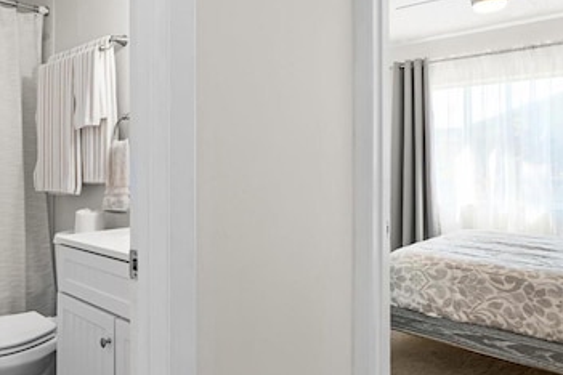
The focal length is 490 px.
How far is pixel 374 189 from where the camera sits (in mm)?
1357

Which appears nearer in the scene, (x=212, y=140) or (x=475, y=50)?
(x=212, y=140)

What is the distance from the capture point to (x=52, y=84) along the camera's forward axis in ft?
7.45

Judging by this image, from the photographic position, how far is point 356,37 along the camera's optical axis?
1.35 m

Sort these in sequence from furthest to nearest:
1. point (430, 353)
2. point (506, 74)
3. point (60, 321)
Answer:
point (506, 74) > point (430, 353) > point (60, 321)

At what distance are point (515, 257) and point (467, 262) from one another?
340 millimetres

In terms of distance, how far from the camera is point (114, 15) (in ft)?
6.94

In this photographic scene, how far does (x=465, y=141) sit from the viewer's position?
4.81 meters

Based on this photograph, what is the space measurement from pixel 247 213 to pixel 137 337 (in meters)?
0.34

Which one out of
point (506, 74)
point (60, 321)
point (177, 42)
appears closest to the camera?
point (177, 42)

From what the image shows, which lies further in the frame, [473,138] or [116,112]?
[473,138]

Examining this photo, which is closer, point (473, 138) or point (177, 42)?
point (177, 42)

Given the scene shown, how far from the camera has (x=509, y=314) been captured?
8.24ft

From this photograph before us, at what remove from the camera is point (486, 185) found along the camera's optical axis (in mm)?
4703

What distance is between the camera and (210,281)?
0.98 m

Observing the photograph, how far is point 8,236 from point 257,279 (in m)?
1.97

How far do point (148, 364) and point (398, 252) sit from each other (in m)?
2.30

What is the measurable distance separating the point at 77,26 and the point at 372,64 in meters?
1.69

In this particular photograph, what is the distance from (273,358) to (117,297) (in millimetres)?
561

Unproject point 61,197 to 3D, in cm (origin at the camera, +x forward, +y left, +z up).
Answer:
(261, 125, -6)

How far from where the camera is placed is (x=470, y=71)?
4733 millimetres

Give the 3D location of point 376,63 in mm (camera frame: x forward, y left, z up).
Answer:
(1353, -248, 339)

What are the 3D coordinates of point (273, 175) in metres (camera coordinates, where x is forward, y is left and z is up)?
(1.11, 0.02, 0.03)
